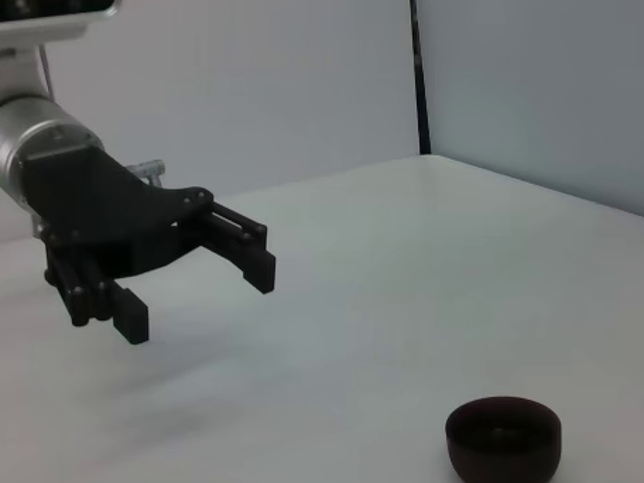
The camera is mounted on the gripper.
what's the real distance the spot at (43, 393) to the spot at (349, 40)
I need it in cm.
Around 55.1 cm

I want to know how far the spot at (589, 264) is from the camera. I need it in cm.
Around 63.6 cm

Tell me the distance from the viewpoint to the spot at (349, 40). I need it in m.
Around 0.943 m

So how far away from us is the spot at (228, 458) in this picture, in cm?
Around 44.2 cm

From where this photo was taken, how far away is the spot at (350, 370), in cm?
Around 51.9 cm

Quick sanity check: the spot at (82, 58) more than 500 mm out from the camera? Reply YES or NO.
YES

